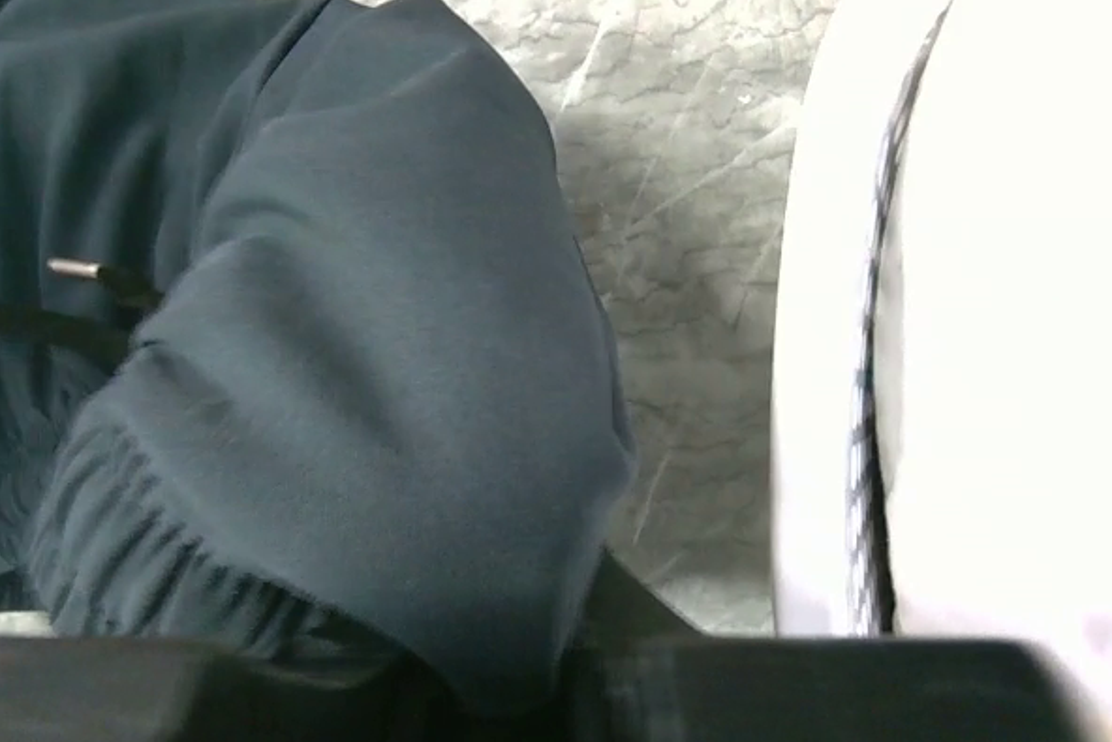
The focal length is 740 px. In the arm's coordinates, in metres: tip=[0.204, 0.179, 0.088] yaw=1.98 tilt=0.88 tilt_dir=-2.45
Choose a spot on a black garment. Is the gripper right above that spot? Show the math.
Black garment: pixel (359, 419)
Where the gripper would land: (529, 516)
Error right in the image: about -0.002 m
Error up in the image: about 0.021 m
Image right, in the arm's axes = (cos(yaw), sin(yaw)) = (cos(1.98), sin(1.98)) = (-0.398, 0.917)
Image up, in the arm's axes = (-sin(yaw), cos(yaw)) = (-0.917, -0.398)
Move = error right * image right + error up * image up = -0.002 * (-0.398, 0.917) + 0.021 * (-0.917, -0.398) = (-0.018, -0.010) m
Target = tip + move = (0.204, 0.179) + (-0.018, -0.010) = (0.186, 0.169) m
Distance to move = sqrt((-0.018)^2 + (-0.010)^2) = 0.021 m
Lined up (within 0.02 m)? 0.021 >= 0.02, so no
